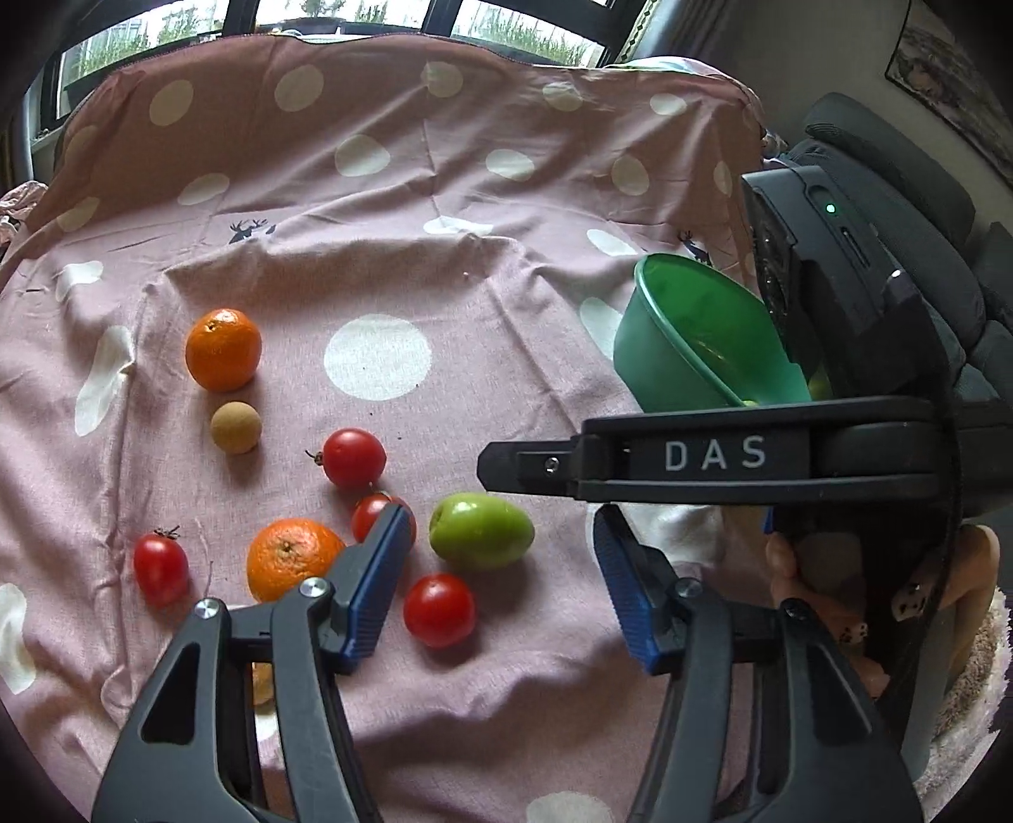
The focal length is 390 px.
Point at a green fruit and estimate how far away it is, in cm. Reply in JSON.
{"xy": [476, 530], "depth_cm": 14.6}
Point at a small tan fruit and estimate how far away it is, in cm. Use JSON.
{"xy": [237, 421], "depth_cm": 15.3}
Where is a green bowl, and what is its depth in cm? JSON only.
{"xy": [708, 318], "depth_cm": 32.1}
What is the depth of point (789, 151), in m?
0.714
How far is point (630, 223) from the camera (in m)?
0.503
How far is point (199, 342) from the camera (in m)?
0.150
